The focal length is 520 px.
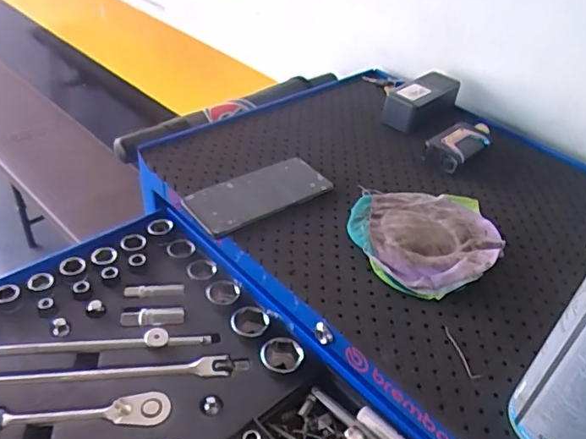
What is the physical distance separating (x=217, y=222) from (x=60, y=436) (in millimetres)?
243

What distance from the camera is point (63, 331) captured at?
532mm

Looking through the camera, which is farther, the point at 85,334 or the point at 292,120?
the point at 292,120

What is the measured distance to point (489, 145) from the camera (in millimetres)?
689

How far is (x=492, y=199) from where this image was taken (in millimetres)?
616

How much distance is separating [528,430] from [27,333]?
0.466 metres

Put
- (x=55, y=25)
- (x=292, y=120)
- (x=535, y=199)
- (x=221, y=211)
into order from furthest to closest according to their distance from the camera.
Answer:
1. (x=55, y=25)
2. (x=292, y=120)
3. (x=535, y=199)
4. (x=221, y=211)

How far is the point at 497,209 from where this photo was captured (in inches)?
23.61

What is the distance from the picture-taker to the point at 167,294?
22.84 inches

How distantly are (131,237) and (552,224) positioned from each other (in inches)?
19.61

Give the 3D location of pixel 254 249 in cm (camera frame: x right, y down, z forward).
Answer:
(-3.9, 3.1, 52.5)

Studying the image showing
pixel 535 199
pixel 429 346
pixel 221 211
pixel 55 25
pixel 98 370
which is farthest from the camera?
pixel 55 25

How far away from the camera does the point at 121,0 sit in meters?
1.665

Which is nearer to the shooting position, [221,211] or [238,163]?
[221,211]

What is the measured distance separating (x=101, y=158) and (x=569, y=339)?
5.299ft

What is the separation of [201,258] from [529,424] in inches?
14.97

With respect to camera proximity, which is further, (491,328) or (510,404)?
(491,328)

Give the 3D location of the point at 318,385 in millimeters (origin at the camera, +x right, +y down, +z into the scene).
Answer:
(24, 160, 499)

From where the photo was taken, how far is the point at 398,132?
0.725 metres

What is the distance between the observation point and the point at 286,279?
19.61 inches

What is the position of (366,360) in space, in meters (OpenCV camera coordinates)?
(0.065, 0.125, 0.456)

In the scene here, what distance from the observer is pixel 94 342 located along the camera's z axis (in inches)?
20.51

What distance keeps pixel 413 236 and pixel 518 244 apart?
0.420ft
